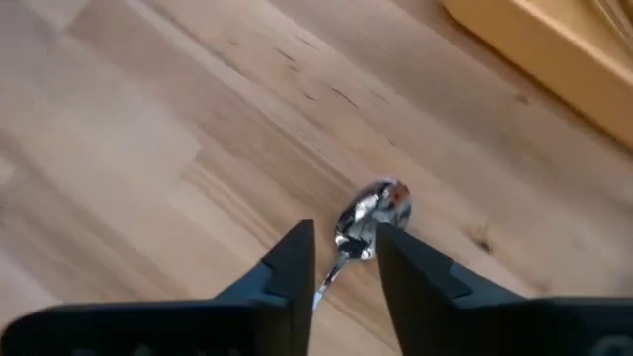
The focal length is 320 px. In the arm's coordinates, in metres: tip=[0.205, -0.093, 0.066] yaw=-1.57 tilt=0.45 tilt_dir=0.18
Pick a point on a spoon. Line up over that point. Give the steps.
Spoon: pixel (374, 210)
Where the gripper would land: (351, 223)
Offset right in the picture: about 0.012 m
Offset up in the picture: about 0.007 m
Picture right, in the arm's axes = (cos(yaw), sin(yaw)) = (cos(-1.57), sin(-1.57)) = (0.001, -1.000)
Picture up, in the arm's axes = (-sin(yaw), cos(yaw)) = (1.000, 0.001)
Move = offset right * picture right + offset up * picture up = 0.012 * (0.001, -1.000) + 0.007 * (1.000, 0.001) = (0.007, -0.012) m
New position = tip + move = (0.205, -0.093) + (0.007, -0.012) = (0.212, -0.105) m
Length of the move = sqrt(0.007^2 + (-0.012)^2) = 0.014 m
Lined up to begin with (within 0.02 m)? 0.014 < 0.02, so yes
